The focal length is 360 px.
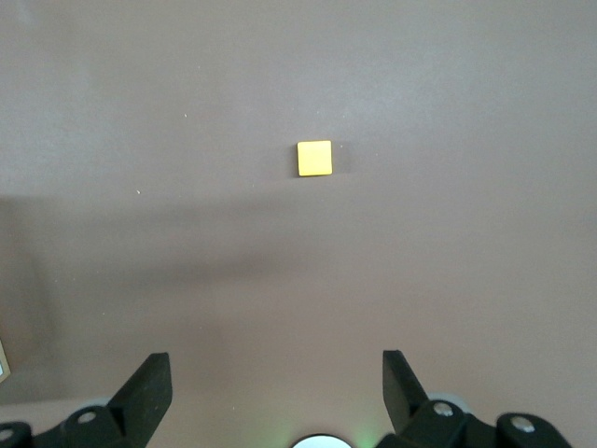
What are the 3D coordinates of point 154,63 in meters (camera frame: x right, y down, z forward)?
(-0.228, -0.251, 0.557)

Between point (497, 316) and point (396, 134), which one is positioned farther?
point (497, 316)

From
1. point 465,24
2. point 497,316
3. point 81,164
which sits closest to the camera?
point 465,24

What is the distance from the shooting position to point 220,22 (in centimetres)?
54.3

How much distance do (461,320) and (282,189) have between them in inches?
15.56

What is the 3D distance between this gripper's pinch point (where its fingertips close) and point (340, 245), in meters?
0.460

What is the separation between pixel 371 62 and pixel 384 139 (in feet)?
0.391

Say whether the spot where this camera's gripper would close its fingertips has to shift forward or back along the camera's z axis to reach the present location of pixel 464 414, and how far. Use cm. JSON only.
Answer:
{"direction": "back", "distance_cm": 6.3}

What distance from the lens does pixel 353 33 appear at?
0.544 m

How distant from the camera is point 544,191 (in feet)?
1.945

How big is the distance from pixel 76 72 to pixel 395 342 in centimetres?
69.7

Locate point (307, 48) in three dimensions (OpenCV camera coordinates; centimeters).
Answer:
(1.0, -27.2, 55.0)

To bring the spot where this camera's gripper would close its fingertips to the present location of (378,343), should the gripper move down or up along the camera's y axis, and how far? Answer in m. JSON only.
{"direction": "down", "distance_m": 0.156}

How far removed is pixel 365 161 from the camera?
23.07 inches

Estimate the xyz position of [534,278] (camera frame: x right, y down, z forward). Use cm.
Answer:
(40.8, 9.3, 62.5)

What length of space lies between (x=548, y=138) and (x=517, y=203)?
0.113 meters

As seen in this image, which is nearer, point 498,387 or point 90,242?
point 90,242

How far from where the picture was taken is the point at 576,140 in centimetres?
57.4

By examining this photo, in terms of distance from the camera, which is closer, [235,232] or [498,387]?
[235,232]

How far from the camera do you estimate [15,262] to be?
63.0cm

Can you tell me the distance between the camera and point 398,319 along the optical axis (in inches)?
25.39

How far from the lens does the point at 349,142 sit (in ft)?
1.903

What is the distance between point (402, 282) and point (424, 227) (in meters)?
0.104

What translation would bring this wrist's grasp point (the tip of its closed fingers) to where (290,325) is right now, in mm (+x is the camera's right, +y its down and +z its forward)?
(-8, 120, 486)

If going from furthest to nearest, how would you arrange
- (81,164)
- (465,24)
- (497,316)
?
(497,316), (81,164), (465,24)

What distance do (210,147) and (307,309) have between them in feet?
1.057

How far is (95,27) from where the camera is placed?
1.793 ft
